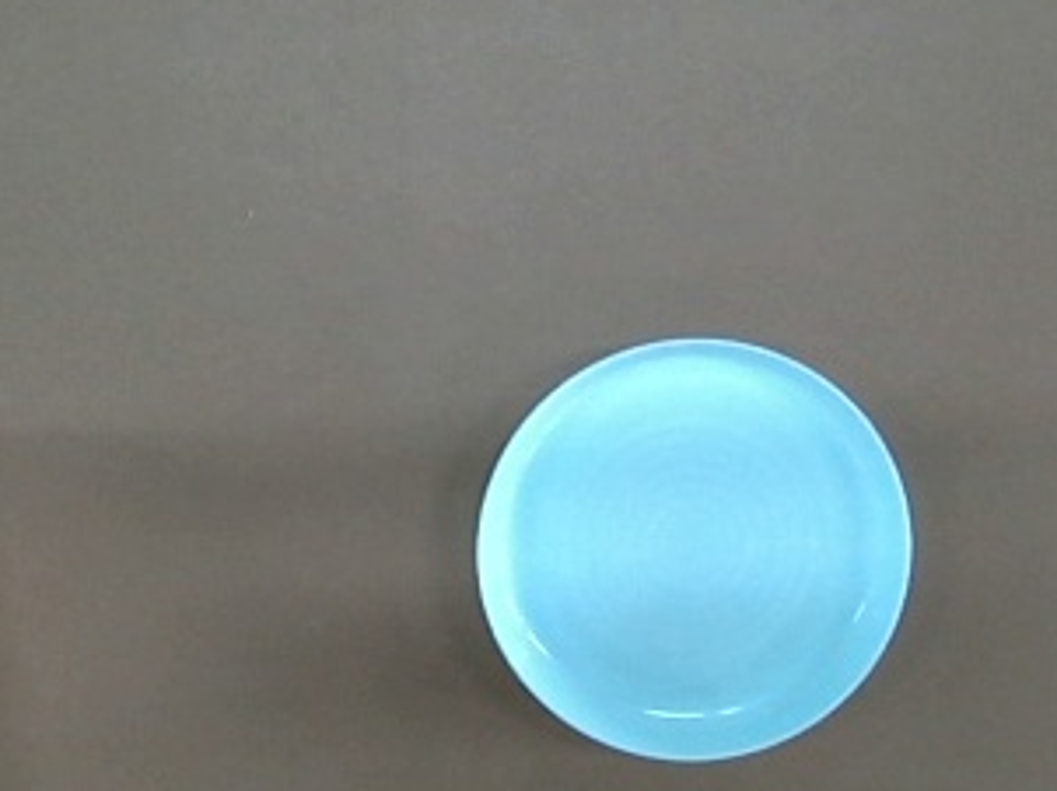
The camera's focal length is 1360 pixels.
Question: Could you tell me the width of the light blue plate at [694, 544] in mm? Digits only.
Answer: 182

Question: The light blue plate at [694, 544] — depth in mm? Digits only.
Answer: 585

